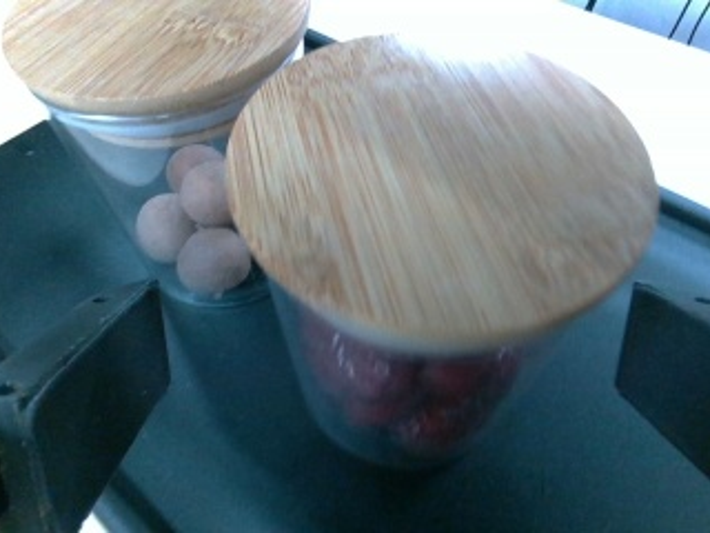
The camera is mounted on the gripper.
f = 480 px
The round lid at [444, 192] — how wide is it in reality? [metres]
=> Approximately 0.06 metres.
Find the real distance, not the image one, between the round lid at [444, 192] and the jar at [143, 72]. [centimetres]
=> I get 6 centimetres.
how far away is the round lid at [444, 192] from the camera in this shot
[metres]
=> Roughly 0.07 metres.
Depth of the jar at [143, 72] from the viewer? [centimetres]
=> Maybe 9 centimetres.
